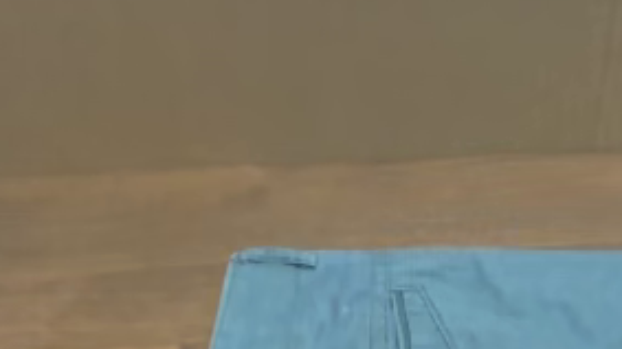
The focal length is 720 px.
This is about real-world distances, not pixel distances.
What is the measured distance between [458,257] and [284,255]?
10.1 cm

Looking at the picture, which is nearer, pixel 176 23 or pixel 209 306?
pixel 209 306

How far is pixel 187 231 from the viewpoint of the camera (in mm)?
518

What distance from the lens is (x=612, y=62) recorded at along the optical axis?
57.2 cm

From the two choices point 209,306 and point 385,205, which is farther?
point 385,205

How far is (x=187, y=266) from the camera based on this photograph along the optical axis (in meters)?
0.47

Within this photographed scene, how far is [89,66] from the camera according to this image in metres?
0.59

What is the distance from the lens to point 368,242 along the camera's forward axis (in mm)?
485

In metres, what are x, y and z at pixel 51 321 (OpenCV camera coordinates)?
(-0.151, 0.087, 0.427)

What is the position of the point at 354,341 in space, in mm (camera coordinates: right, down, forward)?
(22, 83, 350)

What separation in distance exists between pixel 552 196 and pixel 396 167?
0.13 m

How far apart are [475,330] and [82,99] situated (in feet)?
1.28

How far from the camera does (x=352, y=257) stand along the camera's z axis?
0.41 m

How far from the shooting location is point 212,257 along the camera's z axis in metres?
0.48

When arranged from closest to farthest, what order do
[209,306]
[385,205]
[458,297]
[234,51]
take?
[458,297] < [209,306] < [385,205] < [234,51]

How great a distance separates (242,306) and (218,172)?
25.3 cm

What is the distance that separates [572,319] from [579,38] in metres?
0.29

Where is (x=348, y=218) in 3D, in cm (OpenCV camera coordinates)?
(2.8, 3.3, 51.9)

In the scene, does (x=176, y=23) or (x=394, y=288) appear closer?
(x=394, y=288)

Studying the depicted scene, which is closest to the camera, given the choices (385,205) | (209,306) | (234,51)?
(209,306)

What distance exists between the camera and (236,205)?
555 millimetres

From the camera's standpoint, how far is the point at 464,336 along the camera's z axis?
0.35 m

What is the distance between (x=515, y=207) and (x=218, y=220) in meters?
0.22
